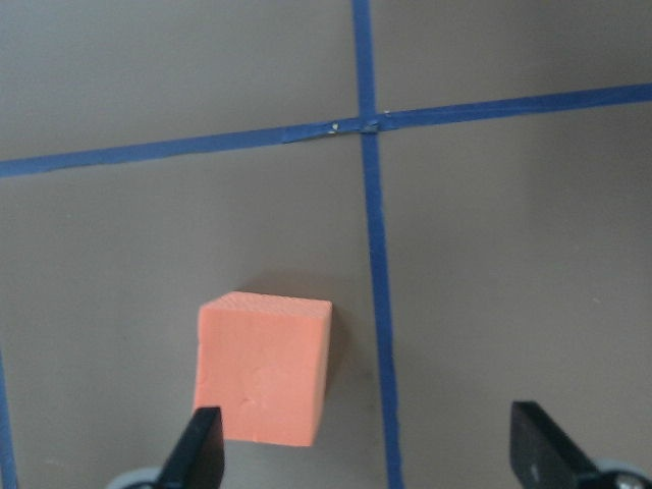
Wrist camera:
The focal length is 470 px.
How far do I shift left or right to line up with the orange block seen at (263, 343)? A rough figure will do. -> Left by 4 centimeters
